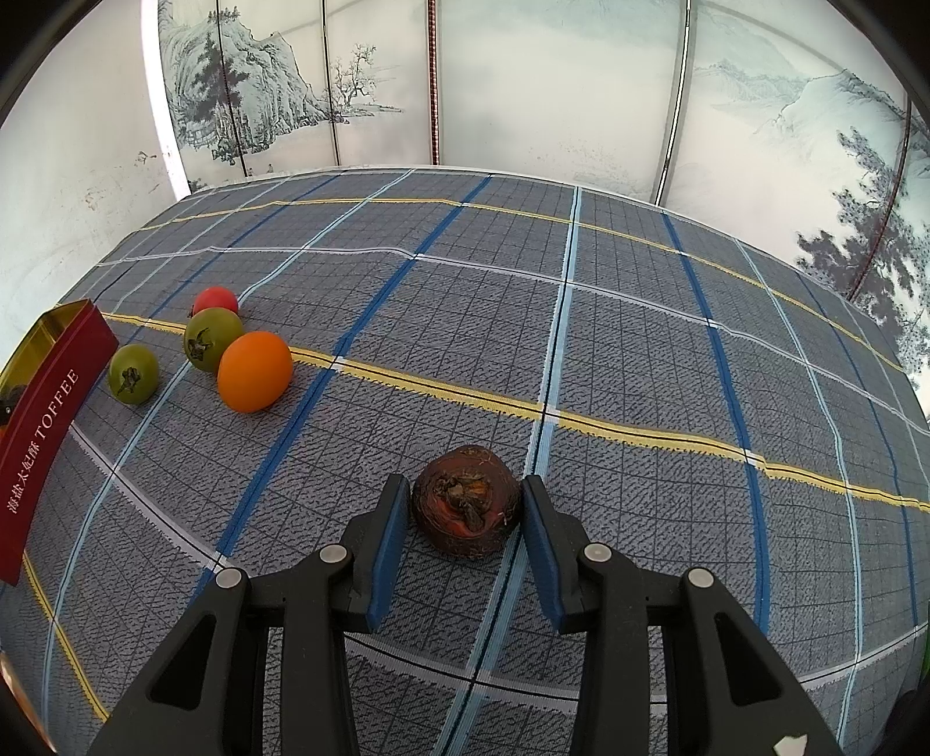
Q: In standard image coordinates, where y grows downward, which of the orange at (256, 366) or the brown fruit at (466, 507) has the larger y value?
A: The brown fruit.
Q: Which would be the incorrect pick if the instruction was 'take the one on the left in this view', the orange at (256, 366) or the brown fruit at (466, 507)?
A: The brown fruit.
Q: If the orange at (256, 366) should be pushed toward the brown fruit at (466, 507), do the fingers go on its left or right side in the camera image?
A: Left.
